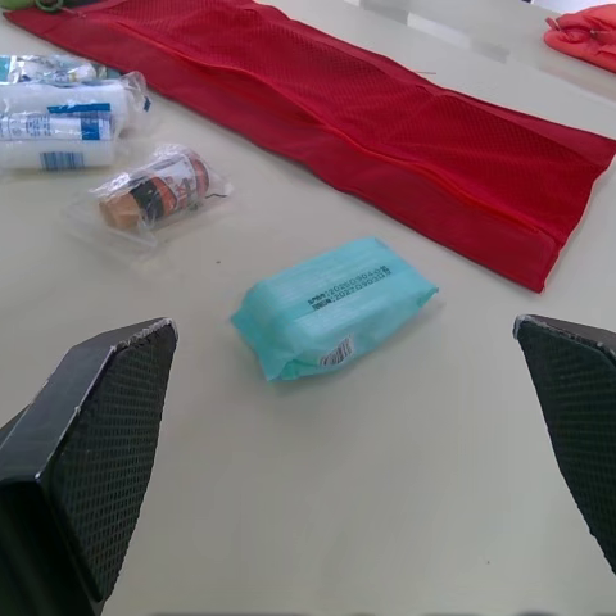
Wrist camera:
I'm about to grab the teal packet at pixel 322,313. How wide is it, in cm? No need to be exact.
5 cm
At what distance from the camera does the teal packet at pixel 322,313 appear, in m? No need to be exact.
0.22 m
